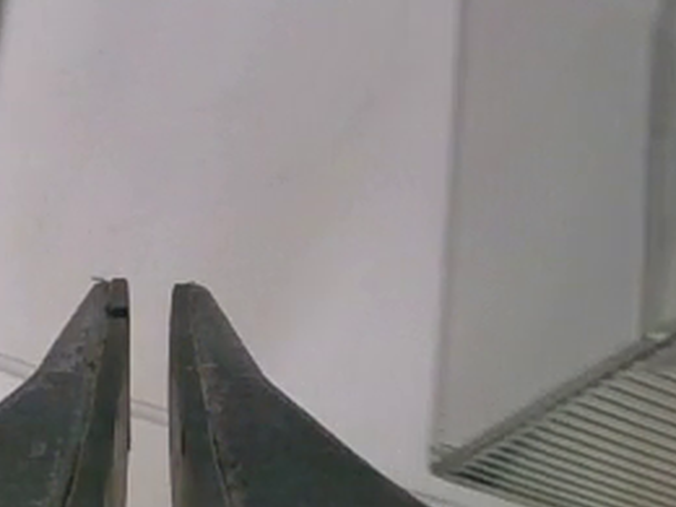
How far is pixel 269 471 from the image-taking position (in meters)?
0.086

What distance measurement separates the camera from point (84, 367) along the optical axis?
10.8 centimetres

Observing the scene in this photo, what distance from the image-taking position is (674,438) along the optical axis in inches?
8.64

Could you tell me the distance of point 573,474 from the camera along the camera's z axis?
0.241m

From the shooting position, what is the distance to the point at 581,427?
0.745 feet
